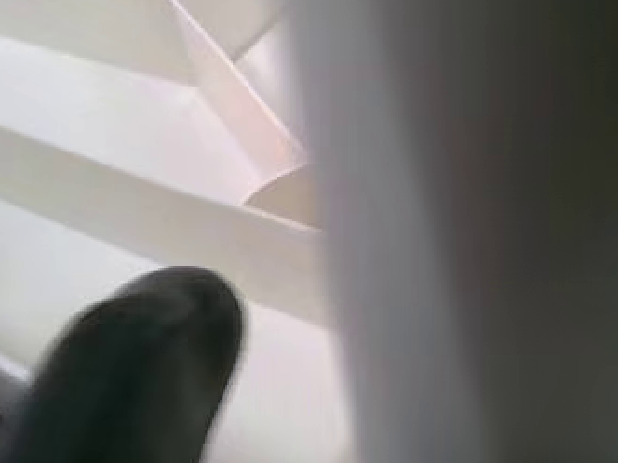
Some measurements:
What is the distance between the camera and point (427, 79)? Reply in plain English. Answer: 0.081m from the camera.
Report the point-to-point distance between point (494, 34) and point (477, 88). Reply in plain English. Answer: Roughly 0.006m.
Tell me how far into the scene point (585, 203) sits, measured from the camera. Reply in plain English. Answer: Roughly 0.061m.
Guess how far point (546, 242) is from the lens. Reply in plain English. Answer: Approximately 0.066m.
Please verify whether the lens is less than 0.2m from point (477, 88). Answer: yes
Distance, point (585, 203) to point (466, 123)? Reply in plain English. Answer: They're about 0.020m apart.
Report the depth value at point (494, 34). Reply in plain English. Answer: The depth is 0.074m.
